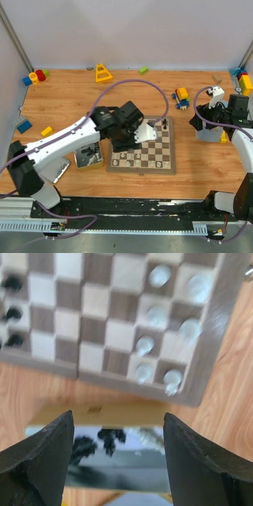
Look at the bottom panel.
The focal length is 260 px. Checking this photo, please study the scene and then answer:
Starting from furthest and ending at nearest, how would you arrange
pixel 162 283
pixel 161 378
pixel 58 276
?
pixel 161 378, pixel 58 276, pixel 162 283

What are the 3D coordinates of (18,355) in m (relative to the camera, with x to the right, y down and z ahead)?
(-0.131, -0.029, 0.307)

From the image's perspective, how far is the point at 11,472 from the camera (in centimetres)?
6.4

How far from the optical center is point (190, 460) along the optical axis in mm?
93

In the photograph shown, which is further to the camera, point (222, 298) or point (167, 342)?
point (167, 342)

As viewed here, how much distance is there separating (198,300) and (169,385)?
9.0cm

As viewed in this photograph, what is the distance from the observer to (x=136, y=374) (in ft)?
0.930

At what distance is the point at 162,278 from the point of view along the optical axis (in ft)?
0.755

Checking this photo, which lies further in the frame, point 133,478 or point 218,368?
point 133,478

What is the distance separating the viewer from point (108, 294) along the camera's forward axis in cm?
25.1

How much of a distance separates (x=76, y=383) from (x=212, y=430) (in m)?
0.188

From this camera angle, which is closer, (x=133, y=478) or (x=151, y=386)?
(x=151, y=386)

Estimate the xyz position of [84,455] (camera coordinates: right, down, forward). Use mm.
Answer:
(-65, 119, 393)

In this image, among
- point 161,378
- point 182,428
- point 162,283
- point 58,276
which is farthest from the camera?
point 161,378

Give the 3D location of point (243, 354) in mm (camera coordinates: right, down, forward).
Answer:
(125, -27, 275)

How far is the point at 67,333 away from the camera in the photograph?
27.9 cm

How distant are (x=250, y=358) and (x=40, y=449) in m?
0.254

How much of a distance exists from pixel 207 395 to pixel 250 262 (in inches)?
5.82

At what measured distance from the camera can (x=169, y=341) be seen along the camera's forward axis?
260mm

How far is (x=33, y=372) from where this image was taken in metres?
0.347

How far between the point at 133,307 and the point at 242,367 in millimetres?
137

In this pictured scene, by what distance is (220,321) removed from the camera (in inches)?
9.51

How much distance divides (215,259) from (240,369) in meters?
0.122
